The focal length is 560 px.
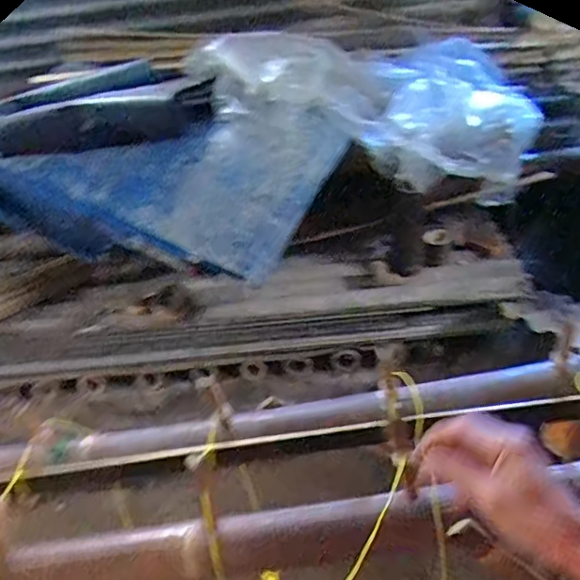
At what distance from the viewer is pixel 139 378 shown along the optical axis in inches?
63.18

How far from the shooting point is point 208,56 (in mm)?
1224

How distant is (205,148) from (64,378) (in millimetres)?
830

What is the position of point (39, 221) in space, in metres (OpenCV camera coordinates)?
(-0.605, -0.165, 1.356)

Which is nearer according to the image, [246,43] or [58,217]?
[246,43]

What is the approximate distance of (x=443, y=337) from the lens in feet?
4.90

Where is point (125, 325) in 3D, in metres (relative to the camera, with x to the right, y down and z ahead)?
(-0.452, 0.097, 1.547)

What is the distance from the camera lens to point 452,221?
145.7cm

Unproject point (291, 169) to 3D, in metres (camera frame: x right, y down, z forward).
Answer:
(0.003, -0.256, 1.197)

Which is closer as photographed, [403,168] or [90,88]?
[403,168]

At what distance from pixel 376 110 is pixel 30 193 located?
79.4 cm

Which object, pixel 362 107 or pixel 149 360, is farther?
pixel 149 360

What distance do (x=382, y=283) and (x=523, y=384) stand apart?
0.86 meters

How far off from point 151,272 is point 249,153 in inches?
17.07

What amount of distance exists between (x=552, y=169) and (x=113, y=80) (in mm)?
1107

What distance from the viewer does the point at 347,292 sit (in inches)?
59.32

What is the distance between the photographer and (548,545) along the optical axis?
36.0cm

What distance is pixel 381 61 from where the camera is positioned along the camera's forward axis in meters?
1.19

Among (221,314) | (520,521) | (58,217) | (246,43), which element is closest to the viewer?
(520,521)

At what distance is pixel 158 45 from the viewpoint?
142.2 centimetres

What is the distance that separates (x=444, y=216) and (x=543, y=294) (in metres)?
0.34

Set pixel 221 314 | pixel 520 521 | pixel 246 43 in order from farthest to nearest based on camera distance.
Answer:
pixel 221 314
pixel 246 43
pixel 520 521

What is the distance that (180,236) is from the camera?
1.21 meters
